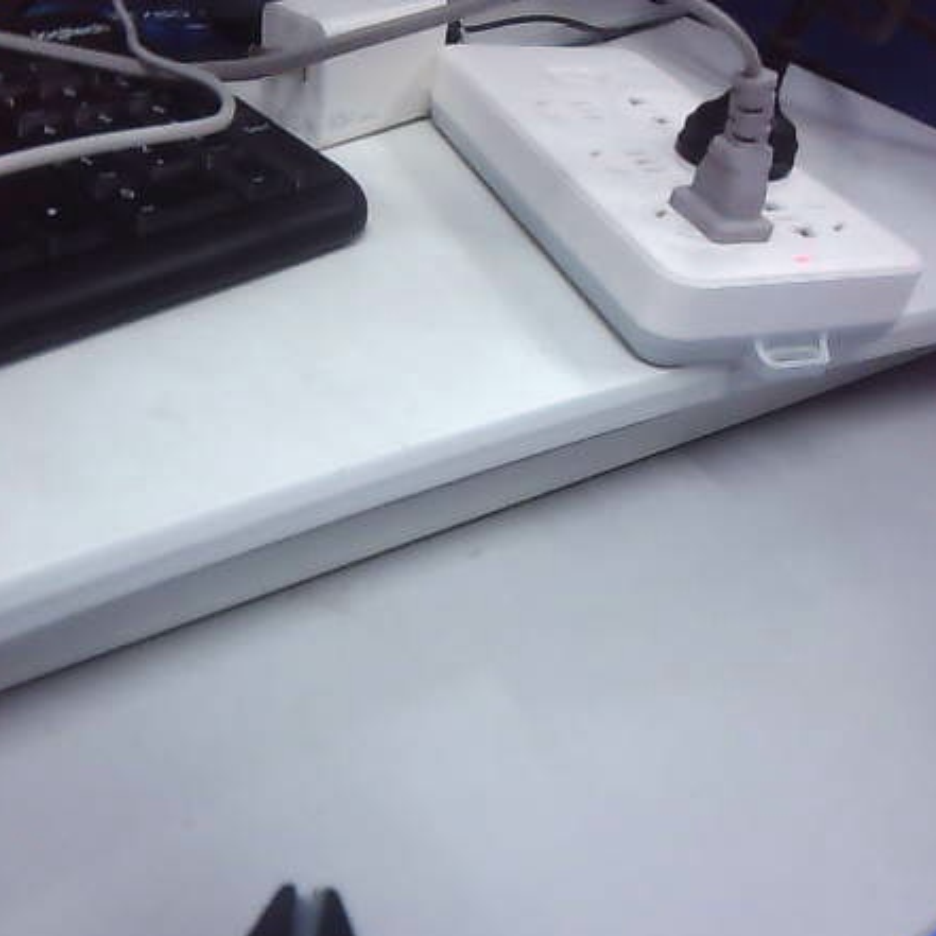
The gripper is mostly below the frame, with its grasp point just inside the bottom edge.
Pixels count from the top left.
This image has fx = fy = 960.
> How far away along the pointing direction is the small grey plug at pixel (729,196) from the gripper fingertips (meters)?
That'd be 0.207 m.
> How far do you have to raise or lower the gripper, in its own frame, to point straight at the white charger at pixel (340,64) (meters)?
The gripper should go 0.052 m up.
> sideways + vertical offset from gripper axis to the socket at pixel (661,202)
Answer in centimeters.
Move the gripper 8.1 cm right and 2.3 cm up.
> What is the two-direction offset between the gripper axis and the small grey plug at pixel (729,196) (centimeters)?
Go 9.6 cm right and 2.7 cm up.
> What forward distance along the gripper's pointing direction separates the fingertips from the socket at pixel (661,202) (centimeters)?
About 22.2 cm, forward only.
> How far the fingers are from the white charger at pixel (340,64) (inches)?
roughly 12.5 in
